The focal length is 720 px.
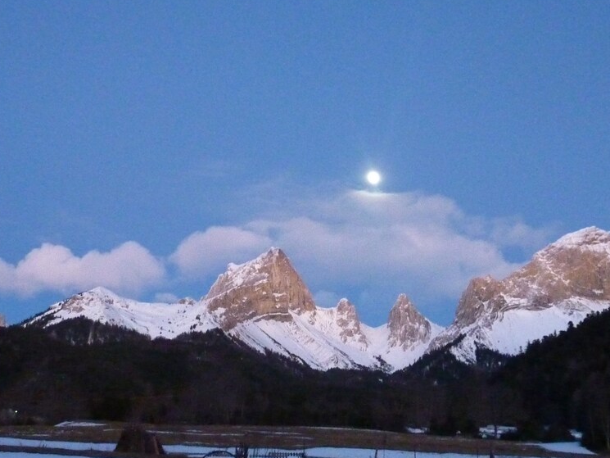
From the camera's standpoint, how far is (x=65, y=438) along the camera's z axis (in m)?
52.0

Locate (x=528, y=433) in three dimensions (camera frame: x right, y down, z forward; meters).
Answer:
(24.05, 21.93, 76.07)

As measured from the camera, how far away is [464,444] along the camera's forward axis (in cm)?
5823

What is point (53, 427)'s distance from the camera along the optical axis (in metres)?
74.0

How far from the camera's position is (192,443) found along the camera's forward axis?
4781cm

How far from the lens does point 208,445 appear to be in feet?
152

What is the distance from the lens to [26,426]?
2942 inches

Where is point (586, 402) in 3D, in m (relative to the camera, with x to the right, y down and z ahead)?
(30.11, 18.55, 75.67)

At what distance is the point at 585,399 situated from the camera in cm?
7765

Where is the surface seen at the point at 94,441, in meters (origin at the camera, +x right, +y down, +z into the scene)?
(-14.67, 14.81, 49.98)

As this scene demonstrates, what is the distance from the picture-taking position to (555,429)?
7304cm

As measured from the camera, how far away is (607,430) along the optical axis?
56460 millimetres
